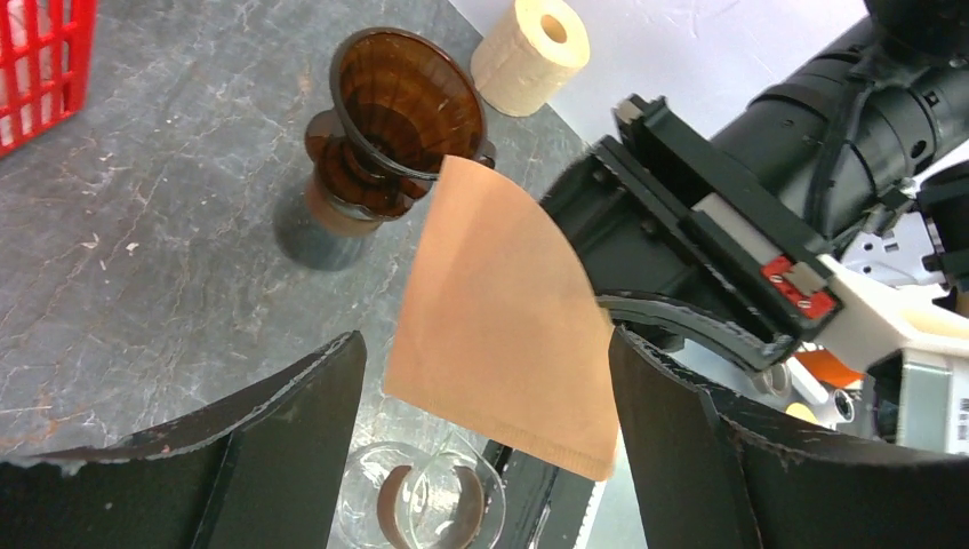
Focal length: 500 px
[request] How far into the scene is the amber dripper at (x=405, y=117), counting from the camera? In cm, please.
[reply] Approximately 36.4 cm.
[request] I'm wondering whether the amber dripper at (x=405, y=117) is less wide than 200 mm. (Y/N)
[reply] Y
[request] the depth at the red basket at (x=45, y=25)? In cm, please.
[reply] Its depth is about 28.0 cm.
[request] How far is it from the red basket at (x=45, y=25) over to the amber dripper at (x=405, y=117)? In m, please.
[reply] Looks like 0.210 m.
